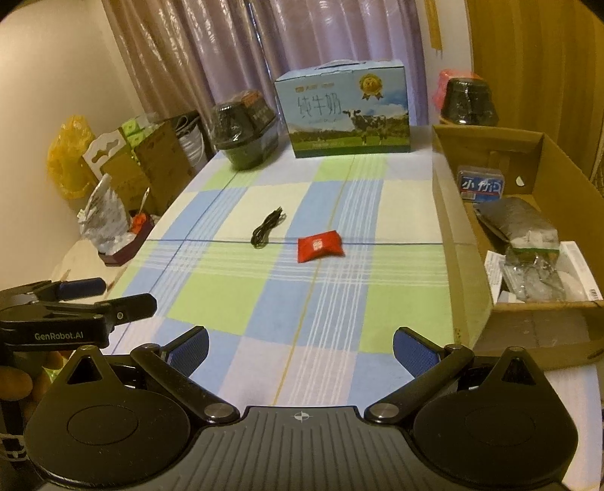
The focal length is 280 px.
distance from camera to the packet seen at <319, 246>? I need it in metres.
0.398
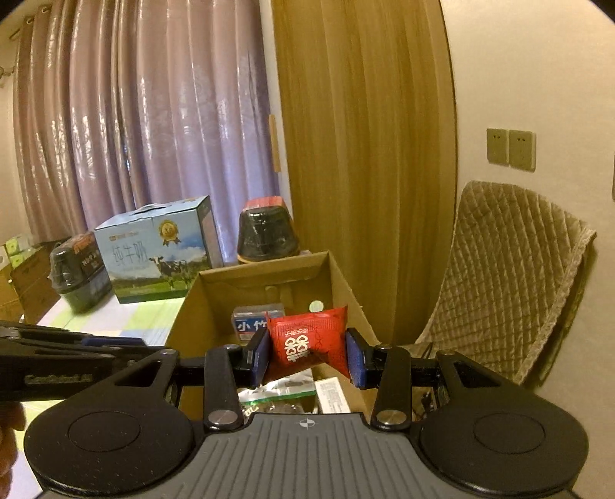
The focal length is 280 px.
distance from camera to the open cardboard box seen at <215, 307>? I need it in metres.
0.444
